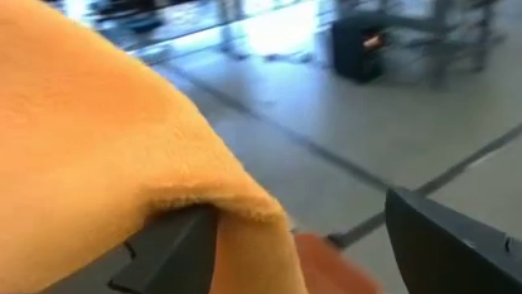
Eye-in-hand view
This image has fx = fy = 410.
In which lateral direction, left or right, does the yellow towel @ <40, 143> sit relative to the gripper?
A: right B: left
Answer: B
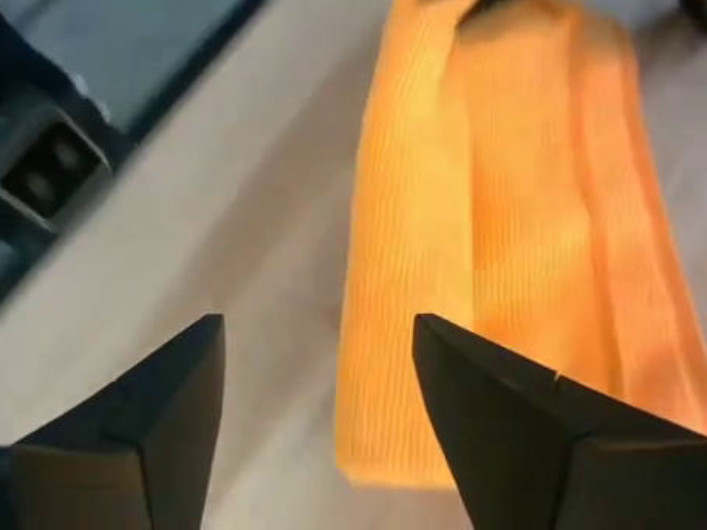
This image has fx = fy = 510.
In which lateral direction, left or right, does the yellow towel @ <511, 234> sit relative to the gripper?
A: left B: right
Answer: B
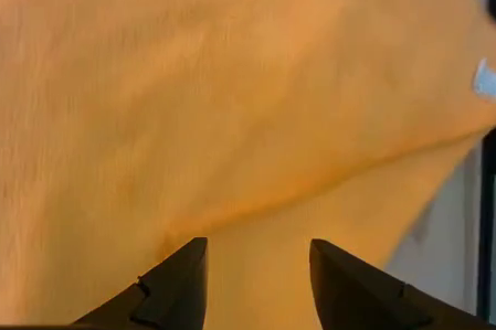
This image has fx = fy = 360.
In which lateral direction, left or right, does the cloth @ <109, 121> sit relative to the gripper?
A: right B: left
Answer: B
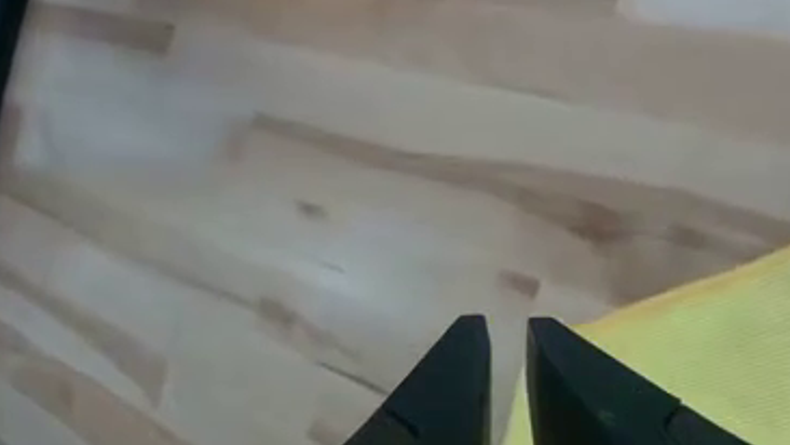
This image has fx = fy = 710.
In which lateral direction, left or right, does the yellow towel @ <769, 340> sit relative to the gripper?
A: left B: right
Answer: B
